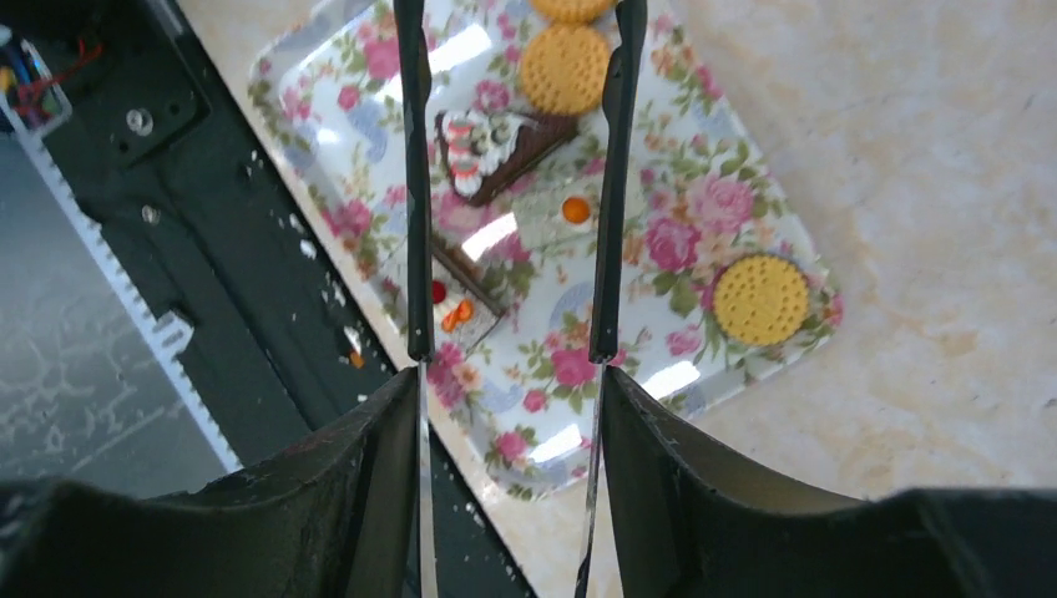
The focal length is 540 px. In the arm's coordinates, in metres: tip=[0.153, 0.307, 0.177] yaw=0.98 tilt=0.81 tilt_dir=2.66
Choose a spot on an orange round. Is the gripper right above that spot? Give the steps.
Orange round: pixel (573, 208)
Going straight down, the gripper lands at: (548, 322)
Error right in the image ≈ 0.014 m
Error up in the image ≈ 0.059 m
Image right, in the arm's axes = (cos(yaw), sin(yaw)) = (cos(0.98), sin(0.98)) = (0.557, 0.830)
Image up, in the arm's axes = (-sin(yaw), cos(yaw)) = (-0.830, 0.557)
Move = error right × image right + error up × image up = 0.014 × (0.557, 0.830) + 0.059 × (-0.830, 0.557) = (-0.041, 0.044) m
New position = tip + move = (0.153, 0.307) + (-0.041, 0.044) = (0.112, 0.351) m
Distance to move = √((-0.041)² + 0.044²) = 0.060 m
Lined up (within 0.02 m)? 0.060 ≥ 0.02, so no
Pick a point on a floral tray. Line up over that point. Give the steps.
Floral tray: pixel (515, 389)
Going straight down, the gripper lands at: (548, 322)
Error right in the image ≈ -0.019 m
Error up in the image ≈ -0.039 m
Image right, in the arm's axes = (cos(yaw), sin(yaw)) = (cos(0.98), sin(0.98)) = (0.557, 0.830)
Image up, in the arm's axes = (-sin(yaw), cos(yaw)) = (-0.830, 0.557)
Move = error right × image right + error up × image up = -0.019 × (0.557, 0.830) + (-0.039) × (-0.830, 0.557) = (0.022, -0.037) m
New position = tip + move = (0.153, 0.307) + (0.022, -0.037) = (0.175, 0.270) m
Distance to move = √(0.022² + (-0.037)²) = 0.043 m
Lined up to begin with (within 0.02 m)? 0.043 ≥ 0.02, so no
